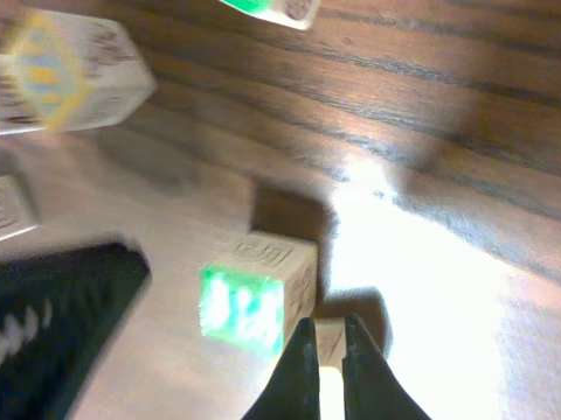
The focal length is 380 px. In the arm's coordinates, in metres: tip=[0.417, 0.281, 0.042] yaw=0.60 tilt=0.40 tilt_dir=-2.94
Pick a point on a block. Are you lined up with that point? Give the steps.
Block: at (80, 70)
Where the gripper would land: (367, 270)
Offset right in the picture ≈ -0.088 m
Offset up in the picture ≈ 0.069 m
Picture right, in the arm's axes = (cos(yaw), sin(yaw)) = (cos(0.60), sin(0.60)) = (0.825, 0.565)
Picture up, in the arm's axes = (-sin(yaw), cos(yaw)) = (-0.565, 0.825)
Move = offset right × picture right + offset up × picture up = -0.088 × (0.825, 0.565) + 0.069 × (-0.565, 0.825) = (-0.112, 0.007) m
Target = tip + move = (0.417, 0.281) + (-0.112, 0.007) = (0.305, 0.288) m
Length of the move = √((-0.112)² + 0.007²) = 0.112 m
Lined up (within 0.02 m)? 0.112 ≥ 0.02, so no
